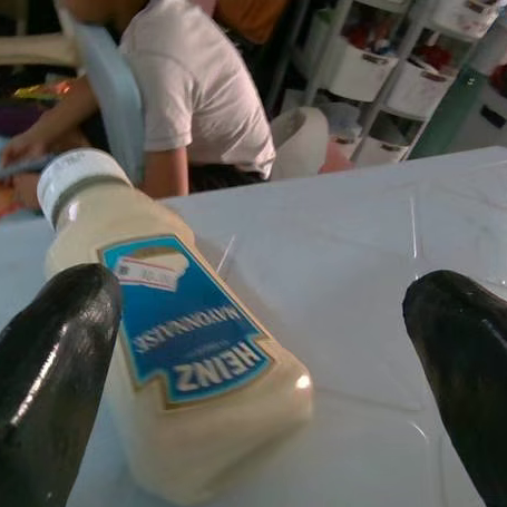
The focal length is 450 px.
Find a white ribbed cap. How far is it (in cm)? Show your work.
Location: (79, 164)
Opposite edges: (38, 199), (115, 161)
Size in pixels = √((115 - 38)² + (199 - 161)²) = 86 px
Physical size ≈ 3.7 cm
Depth = focal length · physical size / size in pixels = 450 · 3.7 / 86 = 19.4 cm
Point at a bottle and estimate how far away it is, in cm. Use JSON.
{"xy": [204, 389], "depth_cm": 12.4}
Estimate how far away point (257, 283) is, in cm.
21.2
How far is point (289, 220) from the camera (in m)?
0.258
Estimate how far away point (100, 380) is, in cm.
8.6
